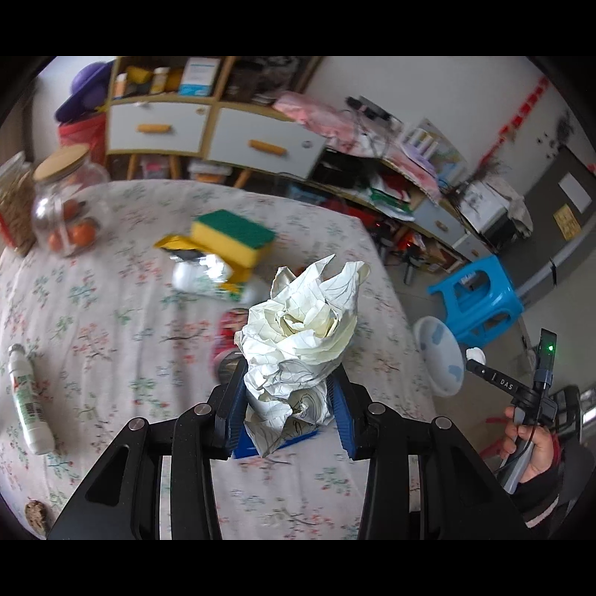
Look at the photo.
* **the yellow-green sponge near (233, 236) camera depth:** 23.8 centimeters.
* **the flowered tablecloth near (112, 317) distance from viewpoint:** 20.1 centimeters.
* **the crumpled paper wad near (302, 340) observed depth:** 8.3 centimeters.
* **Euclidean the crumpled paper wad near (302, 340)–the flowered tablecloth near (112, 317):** 23.9 centimeters.
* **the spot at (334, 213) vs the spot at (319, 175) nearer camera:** The spot at (334, 213).
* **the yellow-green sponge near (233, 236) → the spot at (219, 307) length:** 8.8 centimeters.
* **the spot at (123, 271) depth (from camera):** 23.0 centimeters.
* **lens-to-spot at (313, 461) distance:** 21.5 centimeters.
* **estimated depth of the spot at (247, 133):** 58.0 centimeters.
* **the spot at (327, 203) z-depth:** 91.4 centimeters.
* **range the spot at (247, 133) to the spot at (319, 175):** 32.1 centimeters.
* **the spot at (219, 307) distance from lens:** 26.9 centimeters.
